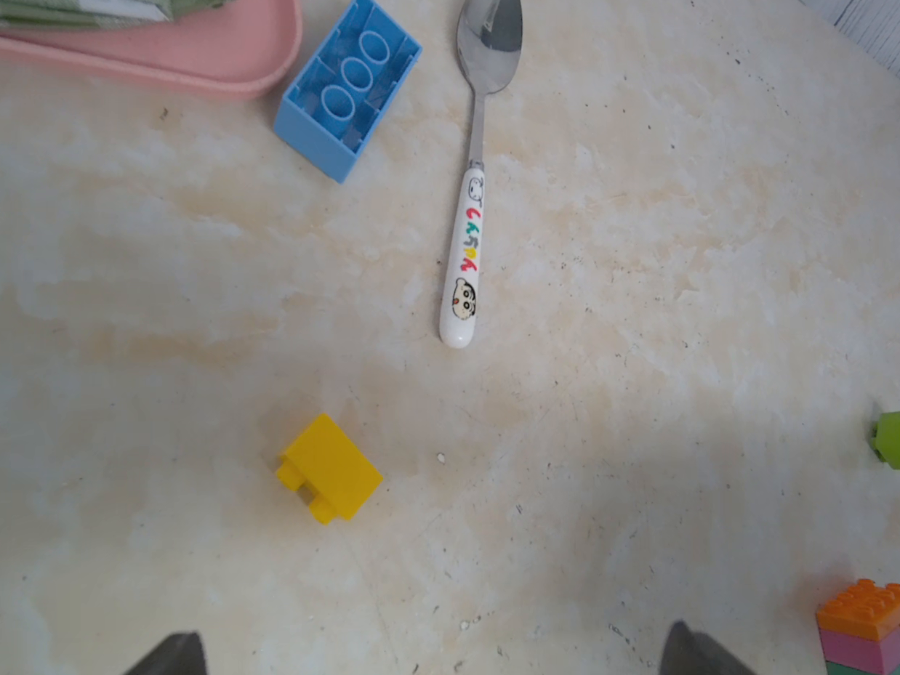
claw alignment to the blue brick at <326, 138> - 36 mm left; 79 mm up
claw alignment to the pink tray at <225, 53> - 75 mm left; 106 mm up
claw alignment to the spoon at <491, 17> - 34 mm right; 126 mm up
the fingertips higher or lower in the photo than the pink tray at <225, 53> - lower
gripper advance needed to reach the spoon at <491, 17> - 226 mm
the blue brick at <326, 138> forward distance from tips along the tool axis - 136 mm
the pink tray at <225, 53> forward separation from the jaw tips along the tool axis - 155 mm
